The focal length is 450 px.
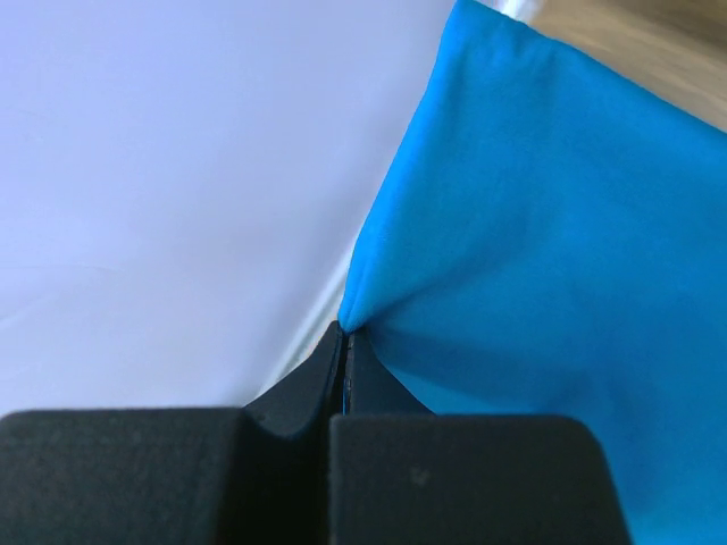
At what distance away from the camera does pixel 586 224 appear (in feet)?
0.53

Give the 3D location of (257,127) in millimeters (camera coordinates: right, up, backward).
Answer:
(-54, 74, -219)

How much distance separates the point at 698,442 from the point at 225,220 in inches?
9.16

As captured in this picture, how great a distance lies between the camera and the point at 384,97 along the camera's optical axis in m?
0.24

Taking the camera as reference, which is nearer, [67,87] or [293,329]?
[67,87]

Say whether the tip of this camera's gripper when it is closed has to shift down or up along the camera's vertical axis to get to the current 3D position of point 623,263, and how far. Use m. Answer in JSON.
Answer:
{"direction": "up", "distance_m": 0.024}

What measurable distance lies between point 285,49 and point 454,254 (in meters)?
0.12

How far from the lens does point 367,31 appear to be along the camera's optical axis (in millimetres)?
211

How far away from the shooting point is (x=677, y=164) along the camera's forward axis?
15.0 cm

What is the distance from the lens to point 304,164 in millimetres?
250

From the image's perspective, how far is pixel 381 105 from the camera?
246 mm

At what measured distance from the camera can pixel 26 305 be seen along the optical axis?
22.6 cm

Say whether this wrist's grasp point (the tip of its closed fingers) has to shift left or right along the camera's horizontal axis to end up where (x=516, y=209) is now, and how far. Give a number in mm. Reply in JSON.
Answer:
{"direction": "right", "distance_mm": 62}

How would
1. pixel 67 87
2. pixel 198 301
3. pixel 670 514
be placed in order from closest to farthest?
pixel 670 514, pixel 67 87, pixel 198 301

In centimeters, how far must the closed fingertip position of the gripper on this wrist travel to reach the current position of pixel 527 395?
7.0

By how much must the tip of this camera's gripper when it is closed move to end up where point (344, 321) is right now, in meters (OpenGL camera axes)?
(-0.001, 0.004, -0.002)

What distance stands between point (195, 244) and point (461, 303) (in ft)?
0.53

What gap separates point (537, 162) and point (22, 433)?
0.559 feet

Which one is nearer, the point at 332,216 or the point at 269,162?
the point at 269,162

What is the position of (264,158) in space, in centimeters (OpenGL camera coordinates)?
(-5.4, 6.3, -23.4)

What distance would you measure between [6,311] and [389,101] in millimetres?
228

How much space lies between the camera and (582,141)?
163 millimetres

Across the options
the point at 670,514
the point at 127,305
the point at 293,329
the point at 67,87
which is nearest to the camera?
the point at 670,514

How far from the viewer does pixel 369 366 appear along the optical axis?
104mm

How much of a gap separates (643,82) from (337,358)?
5.71 inches

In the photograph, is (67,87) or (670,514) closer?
(670,514)

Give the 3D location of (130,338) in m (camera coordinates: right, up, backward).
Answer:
(-0.150, -0.039, -0.281)
